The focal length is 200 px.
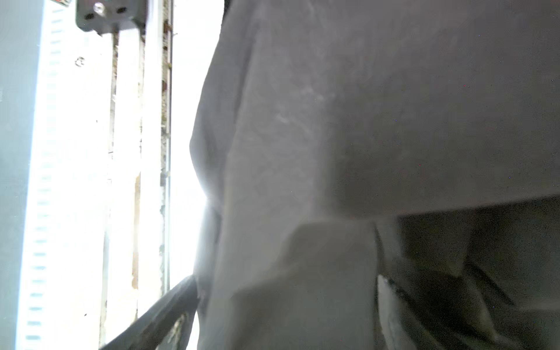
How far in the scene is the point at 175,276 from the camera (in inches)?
7.12

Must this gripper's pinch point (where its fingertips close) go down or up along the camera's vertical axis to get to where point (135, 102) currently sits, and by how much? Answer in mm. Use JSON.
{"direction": "up", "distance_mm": 113}

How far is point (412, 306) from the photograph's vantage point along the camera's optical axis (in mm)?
70

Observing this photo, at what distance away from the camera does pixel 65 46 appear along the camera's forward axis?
7.91 inches

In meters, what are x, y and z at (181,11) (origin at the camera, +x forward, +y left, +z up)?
(0.196, 0.102, 0.151)

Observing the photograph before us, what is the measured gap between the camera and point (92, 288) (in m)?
0.17

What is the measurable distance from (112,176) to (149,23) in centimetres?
14.5

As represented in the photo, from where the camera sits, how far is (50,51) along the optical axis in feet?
0.67

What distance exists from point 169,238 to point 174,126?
100 mm

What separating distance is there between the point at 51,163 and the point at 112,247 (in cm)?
10.3

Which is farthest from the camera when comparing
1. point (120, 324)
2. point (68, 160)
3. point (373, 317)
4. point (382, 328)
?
point (68, 160)

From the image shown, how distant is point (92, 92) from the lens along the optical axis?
7.59 inches

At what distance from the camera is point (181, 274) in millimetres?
181

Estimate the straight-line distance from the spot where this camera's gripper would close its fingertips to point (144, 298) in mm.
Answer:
151

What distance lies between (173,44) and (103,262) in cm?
20.4

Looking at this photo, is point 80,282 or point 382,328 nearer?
point 382,328

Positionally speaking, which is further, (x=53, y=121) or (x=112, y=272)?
(x=53, y=121)

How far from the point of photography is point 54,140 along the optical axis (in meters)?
0.19

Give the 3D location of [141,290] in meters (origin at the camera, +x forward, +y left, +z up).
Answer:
(0.171, 0.124, -0.096)

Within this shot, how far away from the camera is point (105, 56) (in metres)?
0.19

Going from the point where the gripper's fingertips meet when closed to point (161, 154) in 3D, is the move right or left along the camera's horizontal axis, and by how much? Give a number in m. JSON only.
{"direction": "left", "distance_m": 0.115}

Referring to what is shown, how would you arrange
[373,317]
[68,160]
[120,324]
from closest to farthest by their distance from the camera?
[373,317]
[120,324]
[68,160]

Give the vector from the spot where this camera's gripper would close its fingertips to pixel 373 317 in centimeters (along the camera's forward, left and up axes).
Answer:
(2.3, -5.5, -3.1)

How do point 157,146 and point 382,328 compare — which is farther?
point 157,146

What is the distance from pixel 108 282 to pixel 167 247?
0.179ft

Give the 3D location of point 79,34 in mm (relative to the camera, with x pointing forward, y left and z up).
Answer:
(200, 207, 132)

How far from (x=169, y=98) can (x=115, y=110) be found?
2.14 inches
